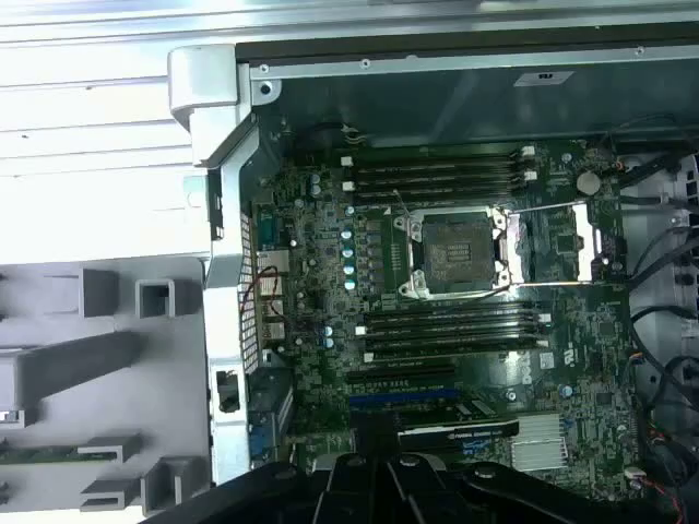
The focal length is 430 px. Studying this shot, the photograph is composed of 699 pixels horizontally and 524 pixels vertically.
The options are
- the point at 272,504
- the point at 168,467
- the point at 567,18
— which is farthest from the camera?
the point at 567,18

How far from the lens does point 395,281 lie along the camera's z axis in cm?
35.8

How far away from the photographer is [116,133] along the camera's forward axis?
37.7cm

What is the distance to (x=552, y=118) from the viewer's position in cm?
32.2

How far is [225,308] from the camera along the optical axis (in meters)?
0.205

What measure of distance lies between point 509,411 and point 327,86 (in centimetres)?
28.9

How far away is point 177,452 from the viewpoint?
1.190 ft

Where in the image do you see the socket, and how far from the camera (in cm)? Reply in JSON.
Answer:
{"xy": [459, 253], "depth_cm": 35.8}

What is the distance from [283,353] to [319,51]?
0.754ft

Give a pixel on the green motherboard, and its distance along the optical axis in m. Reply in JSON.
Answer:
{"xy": [328, 328], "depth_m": 0.347}

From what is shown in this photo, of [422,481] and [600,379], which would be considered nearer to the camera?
[422,481]

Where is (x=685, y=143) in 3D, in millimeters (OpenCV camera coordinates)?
(293, -108, 372)

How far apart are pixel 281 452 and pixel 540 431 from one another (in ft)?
0.723

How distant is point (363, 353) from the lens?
35.1cm

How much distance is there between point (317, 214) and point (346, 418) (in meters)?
0.169

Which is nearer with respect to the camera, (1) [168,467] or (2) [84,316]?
(2) [84,316]

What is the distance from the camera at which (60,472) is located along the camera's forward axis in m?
0.359

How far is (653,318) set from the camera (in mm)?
374

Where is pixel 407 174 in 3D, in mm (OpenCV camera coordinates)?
(49, -78, 361)
